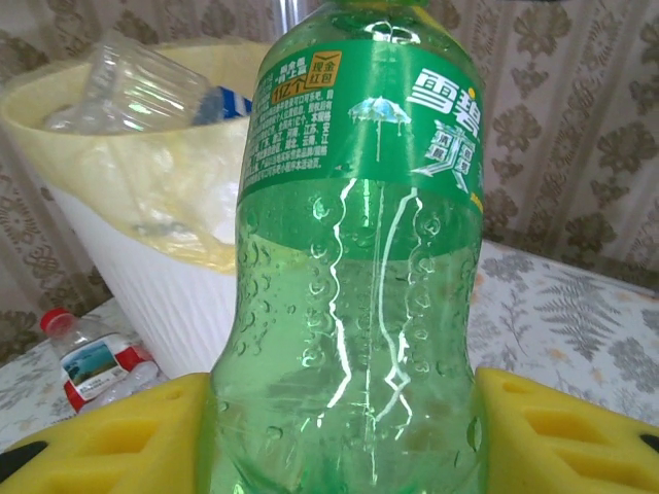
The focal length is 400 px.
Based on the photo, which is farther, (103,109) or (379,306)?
(103,109)

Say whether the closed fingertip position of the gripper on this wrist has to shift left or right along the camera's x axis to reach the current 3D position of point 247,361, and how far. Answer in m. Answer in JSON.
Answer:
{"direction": "left", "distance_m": 0.018}

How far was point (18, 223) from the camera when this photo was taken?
45.4 cm

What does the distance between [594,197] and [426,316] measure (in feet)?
2.033

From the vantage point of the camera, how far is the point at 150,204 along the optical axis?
0.251m

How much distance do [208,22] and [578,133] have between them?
545mm

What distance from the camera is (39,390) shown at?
1.447 feet

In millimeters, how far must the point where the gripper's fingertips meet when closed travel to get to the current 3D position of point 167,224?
207

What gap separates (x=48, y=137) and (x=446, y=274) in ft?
0.862

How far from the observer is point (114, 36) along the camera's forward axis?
23.6 cm

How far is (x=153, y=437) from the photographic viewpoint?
6.6 centimetres

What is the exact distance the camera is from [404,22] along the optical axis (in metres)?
0.085

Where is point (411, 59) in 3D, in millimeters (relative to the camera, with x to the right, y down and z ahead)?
(16, -38, 80)

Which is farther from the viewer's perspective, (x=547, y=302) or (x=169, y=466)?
(x=547, y=302)

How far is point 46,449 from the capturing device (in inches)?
2.49

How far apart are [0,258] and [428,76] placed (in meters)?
0.546

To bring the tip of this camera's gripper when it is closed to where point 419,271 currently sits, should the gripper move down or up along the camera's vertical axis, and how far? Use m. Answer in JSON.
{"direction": "up", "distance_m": 0.030}

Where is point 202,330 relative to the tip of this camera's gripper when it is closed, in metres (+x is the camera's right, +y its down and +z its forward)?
(-0.117, 0.039, 0.260)

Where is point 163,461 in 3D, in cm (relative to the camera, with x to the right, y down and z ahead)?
(-2.8, 3.5, 6.5)

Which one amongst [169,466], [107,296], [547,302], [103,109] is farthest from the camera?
[107,296]

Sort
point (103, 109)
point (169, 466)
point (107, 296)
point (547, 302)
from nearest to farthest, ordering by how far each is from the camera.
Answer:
point (169, 466), point (103, 109), point (547, 302), point (107, 296)

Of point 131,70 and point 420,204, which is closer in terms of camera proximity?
point 420,204

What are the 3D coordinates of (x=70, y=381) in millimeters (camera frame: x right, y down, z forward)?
(-265, 135, 401)

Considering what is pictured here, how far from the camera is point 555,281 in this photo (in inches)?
21.82

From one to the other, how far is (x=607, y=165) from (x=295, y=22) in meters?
0.536

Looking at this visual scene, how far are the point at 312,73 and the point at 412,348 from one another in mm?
58

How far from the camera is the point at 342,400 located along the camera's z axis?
7.2cm
